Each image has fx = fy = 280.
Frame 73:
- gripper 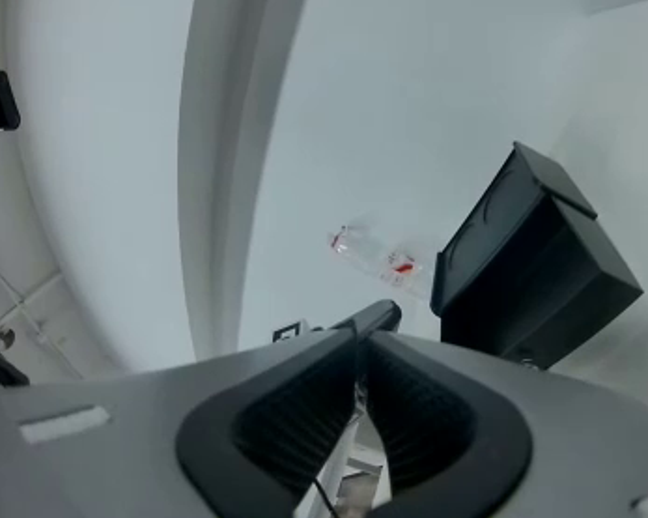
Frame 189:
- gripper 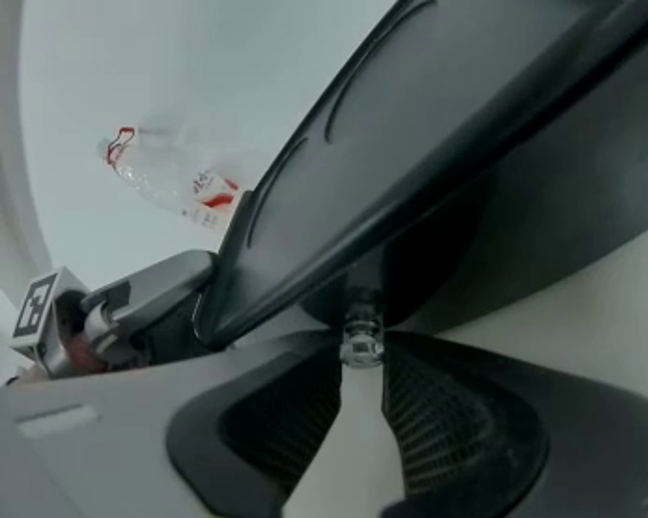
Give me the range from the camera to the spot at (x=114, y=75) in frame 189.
About 321 millimetres.

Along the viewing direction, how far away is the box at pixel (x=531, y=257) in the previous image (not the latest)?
About 281 millimetres.

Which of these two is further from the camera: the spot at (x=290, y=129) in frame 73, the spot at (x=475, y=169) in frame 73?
The spot at (x=290, y=129) in frame 73.

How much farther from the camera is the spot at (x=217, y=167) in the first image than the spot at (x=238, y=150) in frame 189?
349 millimetres.

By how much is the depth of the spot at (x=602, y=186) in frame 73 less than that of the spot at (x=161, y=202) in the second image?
251 millimetres.

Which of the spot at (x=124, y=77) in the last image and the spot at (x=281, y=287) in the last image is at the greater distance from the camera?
The spot at (x=124, y=77) in the last image.

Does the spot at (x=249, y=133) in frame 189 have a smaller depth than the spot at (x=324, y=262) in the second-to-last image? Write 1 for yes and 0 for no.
1

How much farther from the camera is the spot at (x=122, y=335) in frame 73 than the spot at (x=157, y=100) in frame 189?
1512 millimetres.

